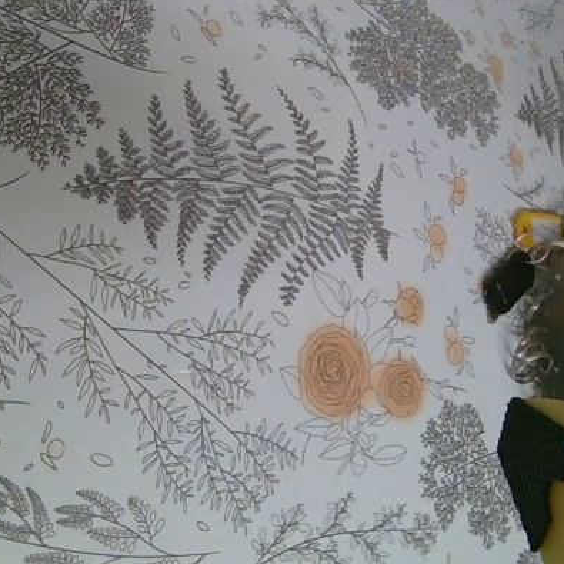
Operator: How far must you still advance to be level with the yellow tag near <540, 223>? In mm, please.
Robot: Approximately 237 mm.
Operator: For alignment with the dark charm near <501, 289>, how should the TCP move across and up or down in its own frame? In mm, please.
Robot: 156 mm right, 95 mm down.
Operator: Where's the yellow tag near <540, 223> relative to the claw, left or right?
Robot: Right.
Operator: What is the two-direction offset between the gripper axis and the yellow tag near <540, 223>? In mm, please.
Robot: 195 mm right, 75 mm down.
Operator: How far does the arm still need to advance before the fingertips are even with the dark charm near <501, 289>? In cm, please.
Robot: Approximately 19.3 cm.
